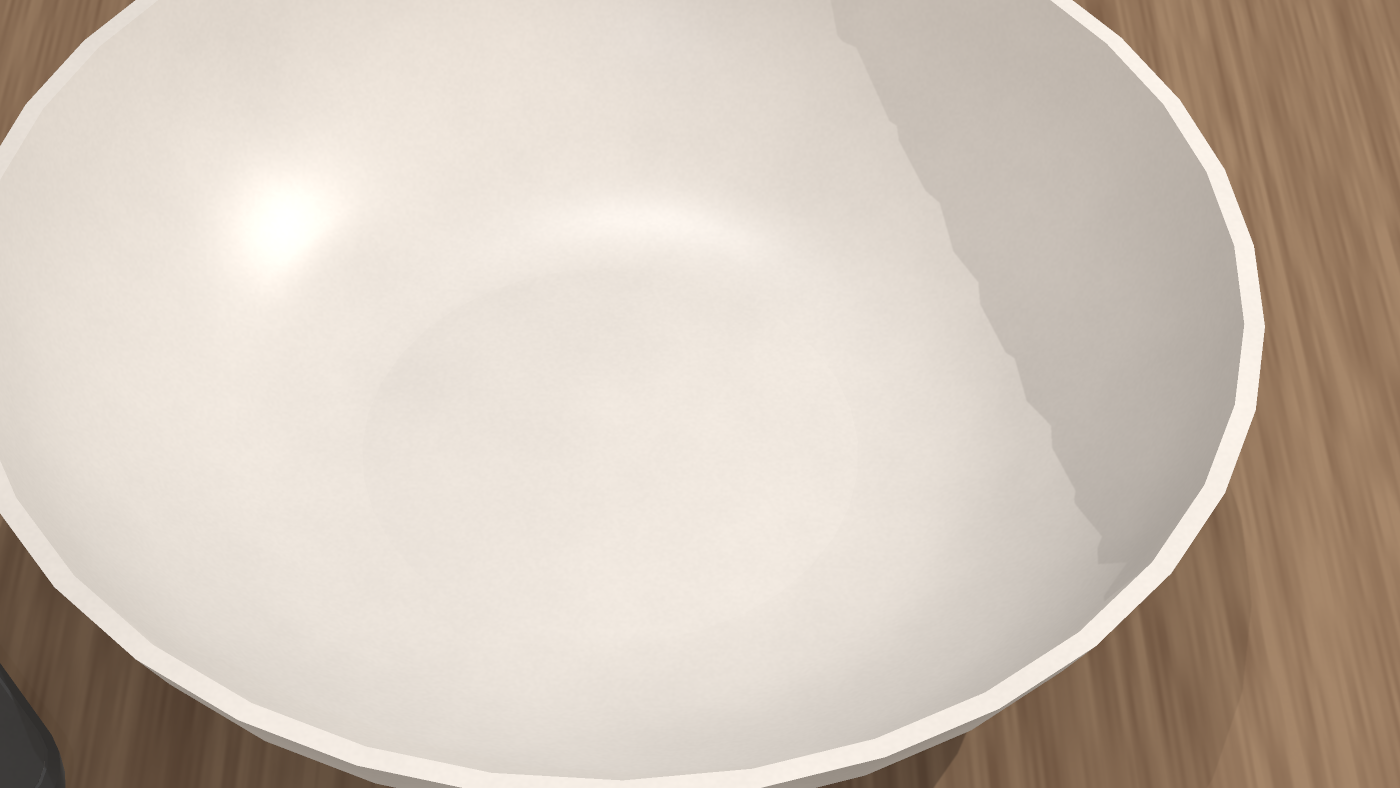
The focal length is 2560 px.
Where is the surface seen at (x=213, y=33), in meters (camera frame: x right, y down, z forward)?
(-0.081, -0.060, 0.426)

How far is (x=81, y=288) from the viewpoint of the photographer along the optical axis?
0.40 meters

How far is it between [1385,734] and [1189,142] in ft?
0.31

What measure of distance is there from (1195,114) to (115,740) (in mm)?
229

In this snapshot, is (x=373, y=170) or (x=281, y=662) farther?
(x=373, y=170)

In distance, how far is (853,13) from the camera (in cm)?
44.4

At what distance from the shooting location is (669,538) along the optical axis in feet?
1.31

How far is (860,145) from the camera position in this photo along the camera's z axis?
0.44 m

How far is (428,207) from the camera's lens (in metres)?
0.44

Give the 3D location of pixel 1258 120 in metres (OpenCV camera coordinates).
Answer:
(0.104, -0.051, 0.476)

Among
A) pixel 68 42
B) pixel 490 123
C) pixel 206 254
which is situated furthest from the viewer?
pixel 68 42

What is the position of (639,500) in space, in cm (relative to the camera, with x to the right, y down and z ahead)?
(-1.0, 1.7, 40.5)

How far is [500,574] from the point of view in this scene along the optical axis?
0.40 meters

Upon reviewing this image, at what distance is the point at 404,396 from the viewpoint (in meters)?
0.42

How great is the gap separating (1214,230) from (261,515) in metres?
0.15

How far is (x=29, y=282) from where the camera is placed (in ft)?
1.27

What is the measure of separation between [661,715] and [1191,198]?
0.379 ft

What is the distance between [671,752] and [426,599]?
5.1 centimetres

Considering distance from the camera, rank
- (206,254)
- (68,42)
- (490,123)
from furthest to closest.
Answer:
(68,42)
(490,123)
(206,254)

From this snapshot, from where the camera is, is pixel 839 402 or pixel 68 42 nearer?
pixel 839 402

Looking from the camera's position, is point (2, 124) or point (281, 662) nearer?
point (281, 662)

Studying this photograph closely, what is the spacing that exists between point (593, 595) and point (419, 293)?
0.231 ft

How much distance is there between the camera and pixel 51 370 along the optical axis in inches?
15.12
